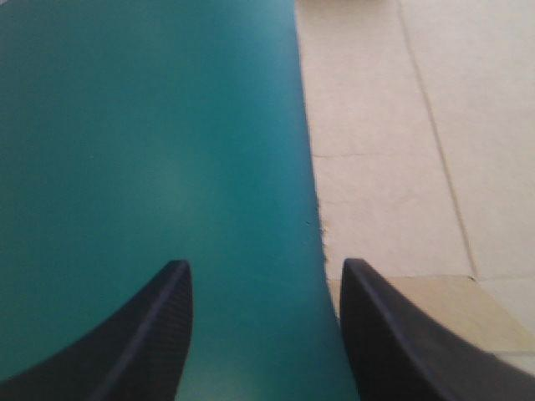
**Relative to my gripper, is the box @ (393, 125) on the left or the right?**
right

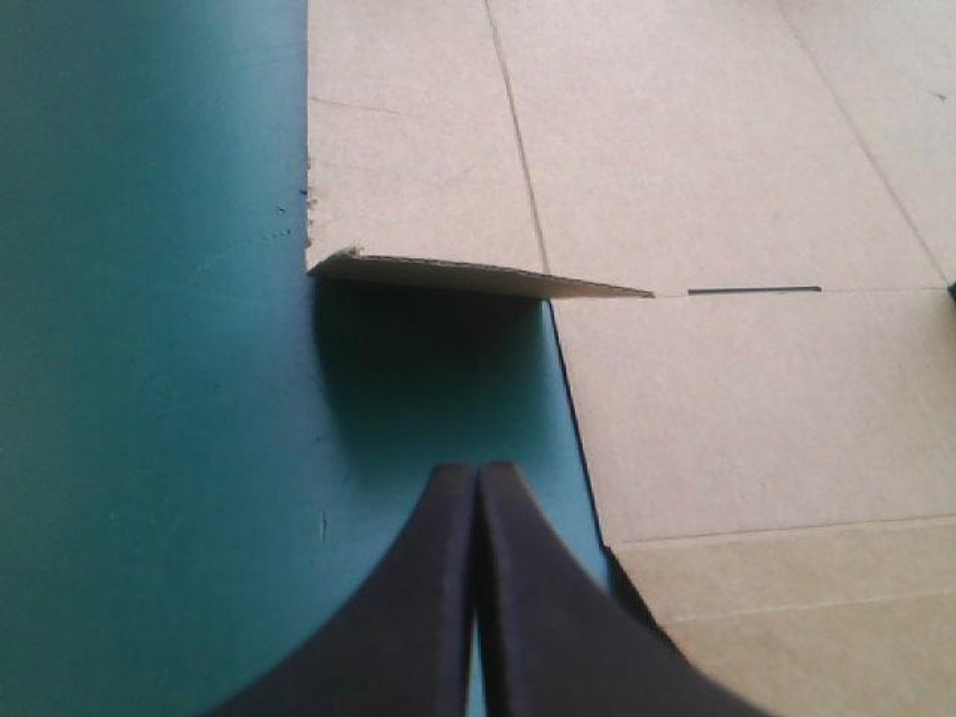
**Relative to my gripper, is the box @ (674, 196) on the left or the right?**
right

